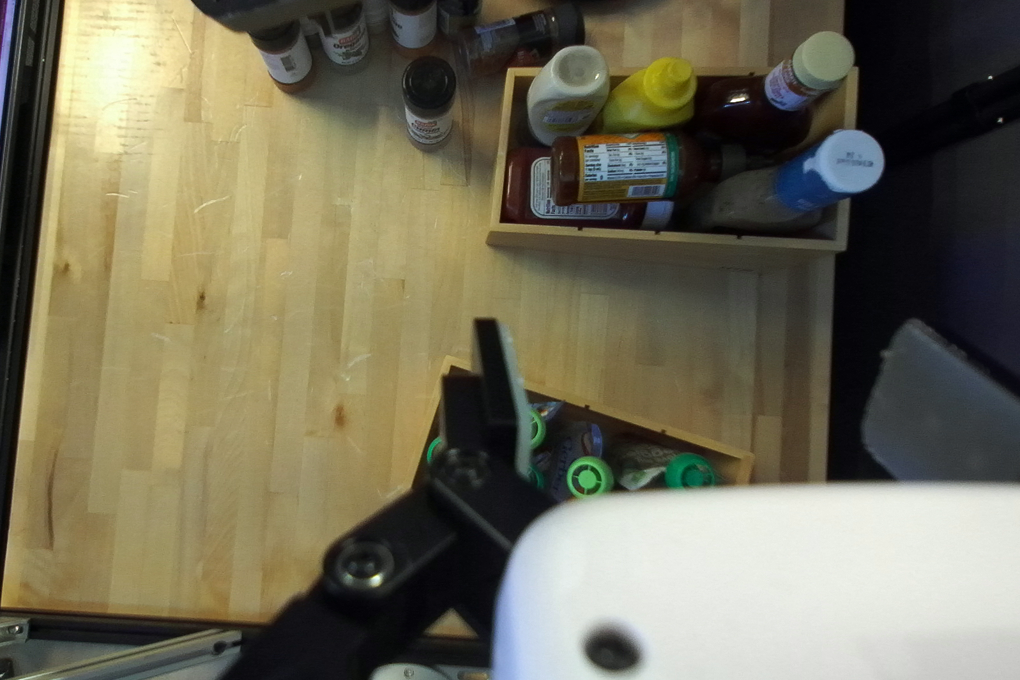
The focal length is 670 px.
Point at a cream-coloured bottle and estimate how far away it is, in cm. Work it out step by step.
Location: (567, 94)
Endpoints: (538, 74), (596, 116)
Apparent size = √((596 - 538)² + (116 - 74)²) = 72 px
Physical size ≈ 5.7 cm
Depth = focal length × physical size / apparent size = 670 × 5.7 / 72 = 53.0 cm
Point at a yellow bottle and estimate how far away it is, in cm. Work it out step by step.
Location: (648, 104)
Endpoints: (607, 100), (695, 89)
Apparent size = √((695 - 607)² + (100 - 89)²) = 89 px
Physical size ≈ 6.7 cm
Depth = focal length × physical size / apparent size = 670 × 6.7 / 89 = 50.4 cm
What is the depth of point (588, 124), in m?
0.56
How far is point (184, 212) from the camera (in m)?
0.65
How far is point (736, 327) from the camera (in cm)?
63.7
